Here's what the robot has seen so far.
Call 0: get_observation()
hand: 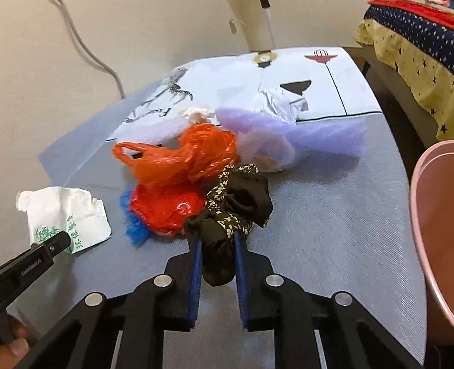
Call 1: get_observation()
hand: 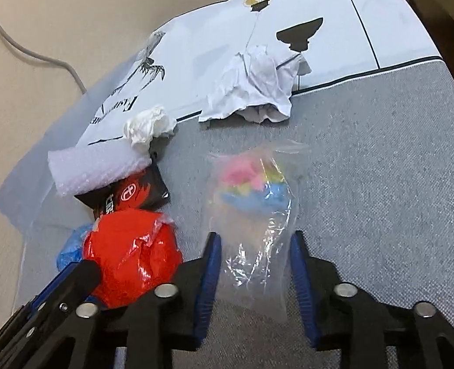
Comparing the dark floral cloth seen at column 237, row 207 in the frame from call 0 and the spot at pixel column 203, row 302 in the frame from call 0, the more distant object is the spot at pixel column 203, row 302 in the frame from call 0.
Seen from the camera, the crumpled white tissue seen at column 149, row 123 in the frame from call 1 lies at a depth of 21.9cm.
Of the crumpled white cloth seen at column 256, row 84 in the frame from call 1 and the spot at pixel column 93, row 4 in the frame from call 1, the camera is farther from the spot at pixel column 93, row 4 in the frame from call 1.
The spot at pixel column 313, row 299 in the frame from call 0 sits 7.1cm from the camera.
